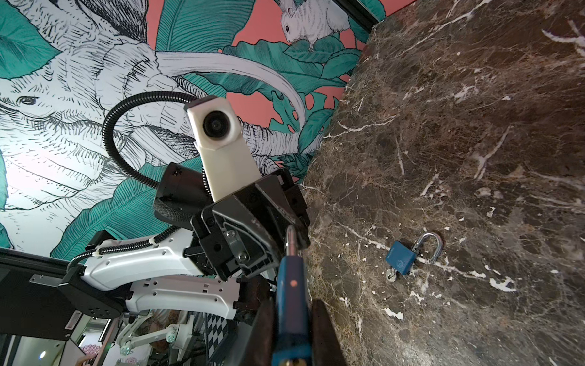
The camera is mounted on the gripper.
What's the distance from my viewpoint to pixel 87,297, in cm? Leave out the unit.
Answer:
33
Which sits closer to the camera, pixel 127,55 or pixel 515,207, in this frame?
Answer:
pixel 515,207
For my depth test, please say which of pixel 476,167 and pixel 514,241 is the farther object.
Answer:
pixel 476,167
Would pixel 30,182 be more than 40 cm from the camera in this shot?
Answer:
Yep
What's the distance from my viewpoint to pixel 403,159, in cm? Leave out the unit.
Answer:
40
